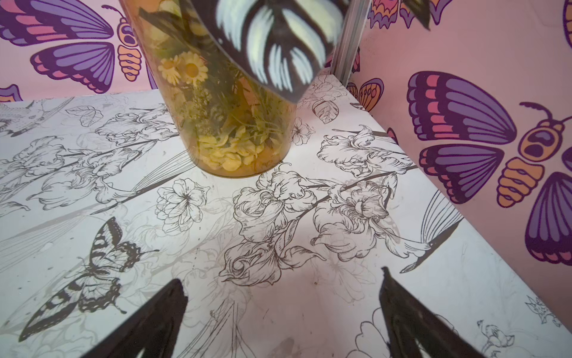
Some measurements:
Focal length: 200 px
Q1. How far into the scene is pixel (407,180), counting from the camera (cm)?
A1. 25.6 centimeters

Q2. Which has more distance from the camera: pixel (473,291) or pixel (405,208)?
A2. Pixel (405,208)

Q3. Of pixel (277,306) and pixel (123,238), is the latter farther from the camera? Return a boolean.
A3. True

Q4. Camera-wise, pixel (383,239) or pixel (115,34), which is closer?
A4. Pixel (383,239)

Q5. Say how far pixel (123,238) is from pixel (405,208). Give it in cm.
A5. 29.4 centimeters

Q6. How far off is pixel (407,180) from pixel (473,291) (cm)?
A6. 12.0 centimeters

